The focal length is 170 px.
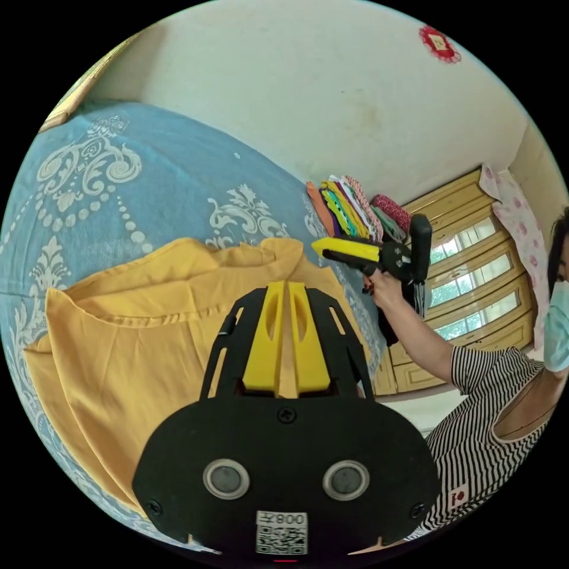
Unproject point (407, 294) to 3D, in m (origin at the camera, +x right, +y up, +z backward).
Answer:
(1.043, -0.041, -1.206)

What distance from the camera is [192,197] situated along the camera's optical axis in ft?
1.152

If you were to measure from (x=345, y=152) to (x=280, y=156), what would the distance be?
1.525 feet

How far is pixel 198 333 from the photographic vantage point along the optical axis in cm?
26.3

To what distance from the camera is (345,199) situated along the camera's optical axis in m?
0.913

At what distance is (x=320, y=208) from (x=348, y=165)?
0.471m

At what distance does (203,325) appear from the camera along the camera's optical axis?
27.4 cm

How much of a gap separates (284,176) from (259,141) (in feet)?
0.829

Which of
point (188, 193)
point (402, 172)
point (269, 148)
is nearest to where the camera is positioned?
point (188, 193)

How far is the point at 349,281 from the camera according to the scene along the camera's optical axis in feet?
3.259

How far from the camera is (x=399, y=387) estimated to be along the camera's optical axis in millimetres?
1908

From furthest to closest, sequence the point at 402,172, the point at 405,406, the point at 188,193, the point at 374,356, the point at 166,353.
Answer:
the point at 405,406
the point at 402,172
the point at 374,356
the point at 188,193
the point at 166,353

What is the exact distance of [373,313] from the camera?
1.197m

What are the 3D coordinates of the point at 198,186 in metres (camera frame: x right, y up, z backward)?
(-0.242, 0.284, -0.373)

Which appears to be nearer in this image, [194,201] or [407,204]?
[194,201]

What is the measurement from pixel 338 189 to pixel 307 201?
8.94 inches

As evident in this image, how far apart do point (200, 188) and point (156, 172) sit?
13.2 cm

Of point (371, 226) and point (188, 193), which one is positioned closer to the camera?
point (188, 193)

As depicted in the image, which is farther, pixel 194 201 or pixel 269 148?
pixel 269 148

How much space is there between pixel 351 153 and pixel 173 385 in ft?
4.726

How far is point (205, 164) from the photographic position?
1.351 feet

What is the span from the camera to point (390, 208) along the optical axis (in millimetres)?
1316

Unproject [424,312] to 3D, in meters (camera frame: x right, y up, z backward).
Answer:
(1.178, -0.192, -1.121)
